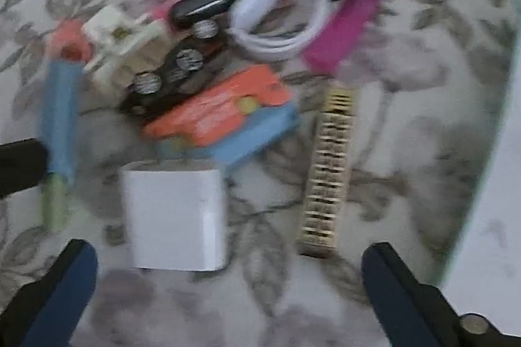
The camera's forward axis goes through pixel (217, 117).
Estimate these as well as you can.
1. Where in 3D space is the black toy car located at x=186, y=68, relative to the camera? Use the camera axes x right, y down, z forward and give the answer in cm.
(-2.0, -3.5, 18.9)
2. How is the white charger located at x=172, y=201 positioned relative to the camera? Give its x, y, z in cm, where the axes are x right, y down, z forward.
(-2.1, 2.4, 14.4)
